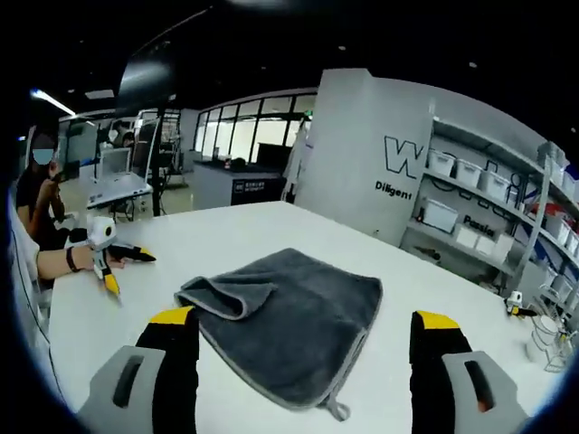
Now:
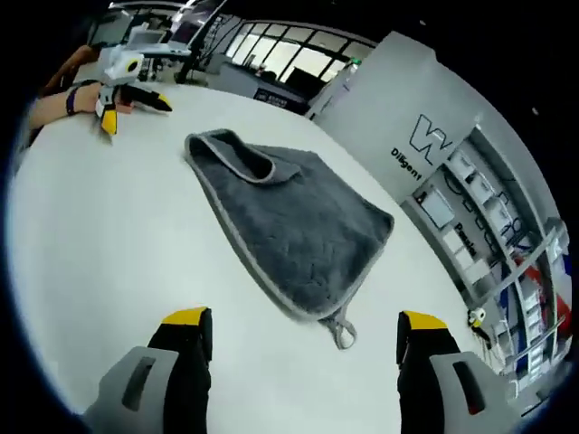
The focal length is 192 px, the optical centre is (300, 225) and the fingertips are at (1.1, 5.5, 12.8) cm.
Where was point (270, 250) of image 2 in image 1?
[262, 371]
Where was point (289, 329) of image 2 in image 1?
[291, 423]
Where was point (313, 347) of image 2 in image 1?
[315, 428]
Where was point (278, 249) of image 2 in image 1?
[268, 367]
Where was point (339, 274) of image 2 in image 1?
[324, 367]
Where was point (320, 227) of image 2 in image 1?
[302, 333]
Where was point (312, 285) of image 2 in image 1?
[296, 387]
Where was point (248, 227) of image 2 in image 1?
[241, 357]
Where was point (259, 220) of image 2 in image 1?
[248, 349]
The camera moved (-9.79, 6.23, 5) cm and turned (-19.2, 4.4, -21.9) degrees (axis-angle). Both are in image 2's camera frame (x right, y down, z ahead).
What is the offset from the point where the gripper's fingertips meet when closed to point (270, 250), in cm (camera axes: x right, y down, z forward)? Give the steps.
Match in image 1: (262, 371)
Lens distortion: too large to triangulate
Estimated depth ≈ 20.0 cm
Right of the camera = (x - centre x) × depth / focal length = (270 - 300) × 20.0 / 192 = -3.1 cm
Down from the camera = (y - centre y) × depth / focal length = (250 - 225) × 20.0 / 192 = 2.6 cm
Offset = (right, down, depth) - fingertips = (-3.1, 2.6, 20.0) - (1.1, 5.5, 12.8) = (-4.2, -2.9, 7.2) cm
Between the fingers? no
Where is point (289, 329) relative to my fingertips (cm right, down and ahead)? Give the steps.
Match in image 1: (291, 423)
Lens distortion: too large to triangulate
Estimated depth ≈ 16.8 cm
Right of the camera ≈ -1.0 cm
Down from the camera ≈ 10.2 cm
Offset = (right, down, depth) - fingertips = (-1.0, 10.2, 16.8) - (1.1, 5.5, 12.8) = (-2.1, 4.7, 4.0) cm
Between the fingers? no
